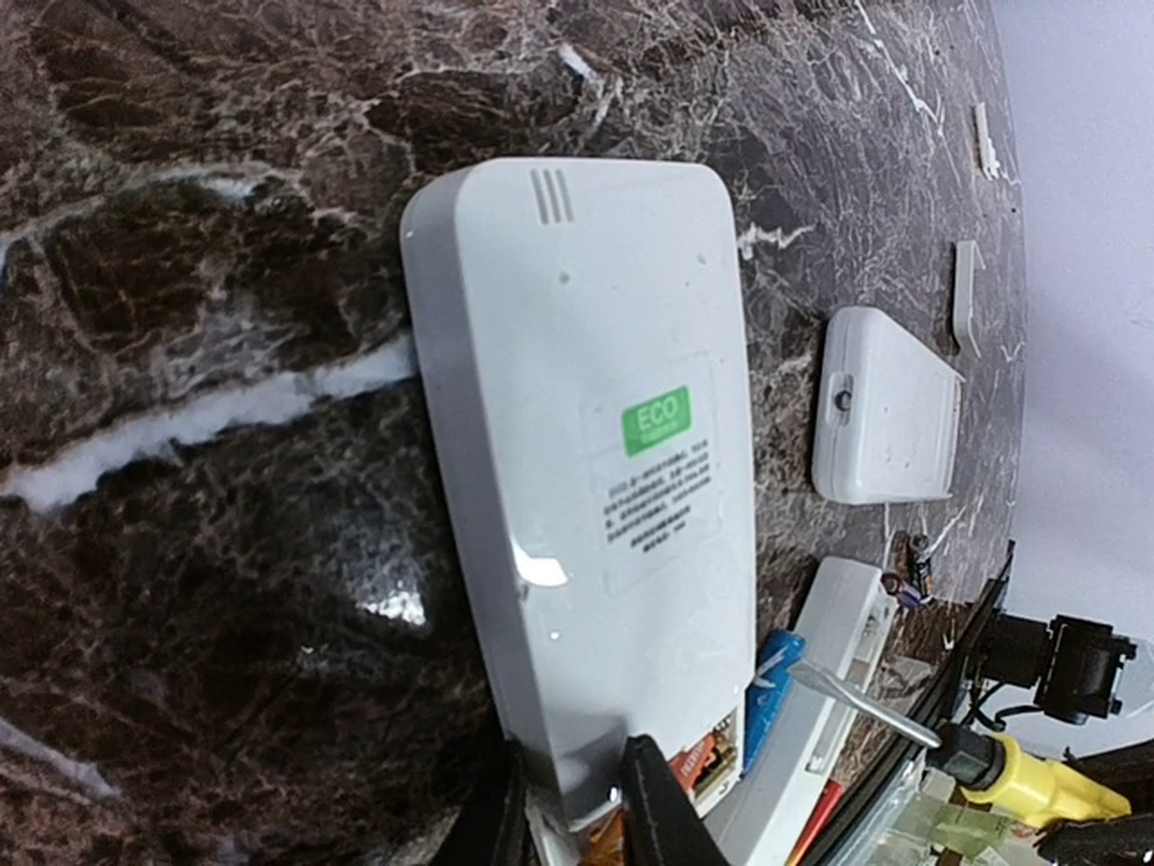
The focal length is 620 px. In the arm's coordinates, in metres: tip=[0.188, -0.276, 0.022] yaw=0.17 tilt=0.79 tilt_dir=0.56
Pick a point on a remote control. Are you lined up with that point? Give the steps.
Remote control: pixel (595, 469)
Where the gripper would land if lowered straight down: (528, 733)
Error right in the image ≈ 0.000 m
Error up in the image ≈ 0.051 m
Image right, in the arm's axes = (cos(yaw), sin(yaw)) = (cos(0.17), sin(0.17)) = (0.986, 0.169)
Image up, in the arm's axes = (-sin(yaw), cos(yaw)) = (-0.169, 0.986)
Move = error right · image right + error up · image up = 0.000 · (0.986, 0.169) + 0.051 · (-0.169, 0.986) = (-0.009, 0.050) m
Target = tip + move = (0.188, -0.276) + (-0.009, 0.050) = (0.179, -0.226) m
Distance to move = √((-0.009)² + 0.050²) = 0.051 m
Lined up (within 0.02 m)? 0.051 ≥ 0.02, so no
